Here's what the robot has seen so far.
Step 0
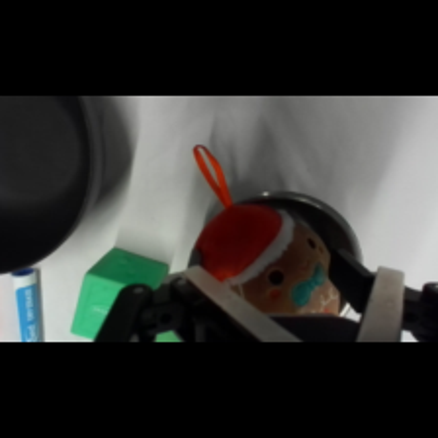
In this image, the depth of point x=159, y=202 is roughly twenty-one centimetres.
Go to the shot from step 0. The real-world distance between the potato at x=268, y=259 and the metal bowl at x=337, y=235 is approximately eight centimetres.
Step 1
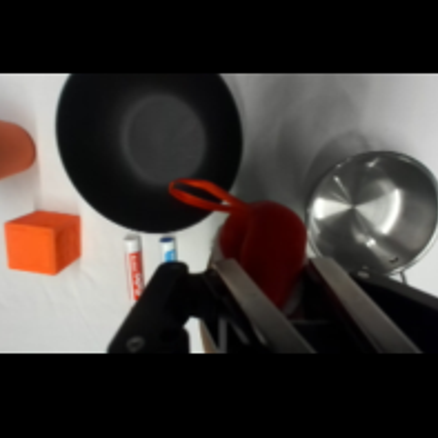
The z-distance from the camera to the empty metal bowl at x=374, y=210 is twenty-nine centimetres.
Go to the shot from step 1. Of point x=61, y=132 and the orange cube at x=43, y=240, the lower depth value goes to point x=61, y=132.
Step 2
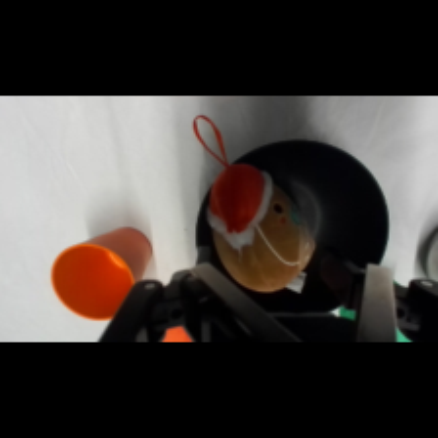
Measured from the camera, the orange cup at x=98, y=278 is twenty-six centimetres away.
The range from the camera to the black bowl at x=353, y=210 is twenty-three centimetres.
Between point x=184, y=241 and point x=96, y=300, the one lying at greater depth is point x=184, y=241.
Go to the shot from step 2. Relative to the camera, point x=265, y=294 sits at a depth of twenty-five centimetres.
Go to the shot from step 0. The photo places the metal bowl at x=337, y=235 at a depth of eighteen centimetres.
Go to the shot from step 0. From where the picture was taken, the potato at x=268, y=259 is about thirteen centimetres away.
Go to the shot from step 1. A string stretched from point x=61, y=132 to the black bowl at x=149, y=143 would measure nine centimetres.
